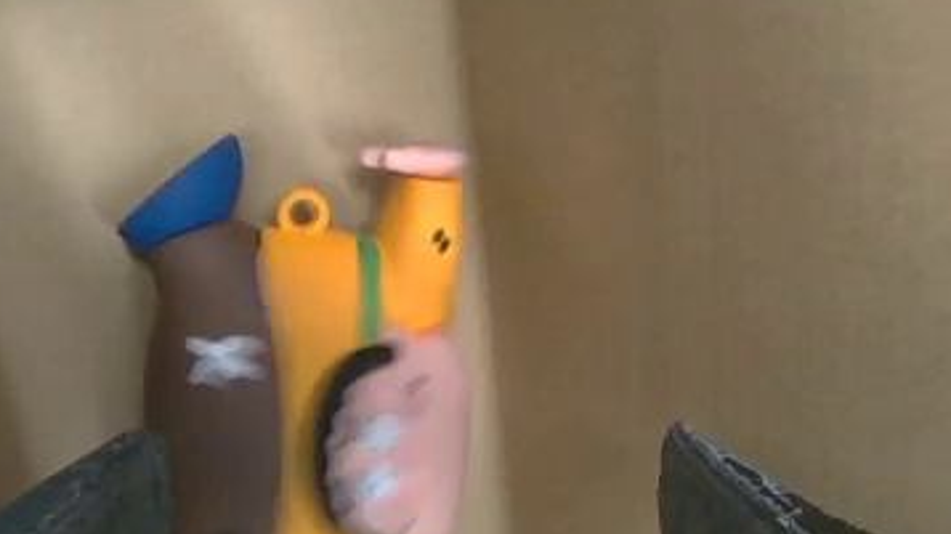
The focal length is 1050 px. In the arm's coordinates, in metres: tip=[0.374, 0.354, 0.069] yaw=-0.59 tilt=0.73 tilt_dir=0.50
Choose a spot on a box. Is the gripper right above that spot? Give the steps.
Box: at (819, 19)
Where the gripper would land: (362, 405)
Offset right in the picture ~ 0.034 m
Offset up in the picture ~ 0.059 m
Picture right, in the arm's axes = (cos(yaw), sin(yaw)) = (cos(-0.59), sin(-0.59)) = (0.831, -0.556)
Picture up, in the arm's axes = (-sin(yaw), cos(yaw)) = (0.556, 0.831)
Move = offset right * picture right + offset up * picture up = 0.034 * (0.831, -0.556) + 0.059 * (0.556, 0.831) = (0.061, 0.030) m
New position = tip + move = (0.374, 0.354) + (0.061, 0.030) = (0.435, 0.384) m
Distance to move = sqrt(0.061**2 + 0.030**2) = 0.068 m
Lined up (within 0.02 m)? 0.068 >= 0.02, so no
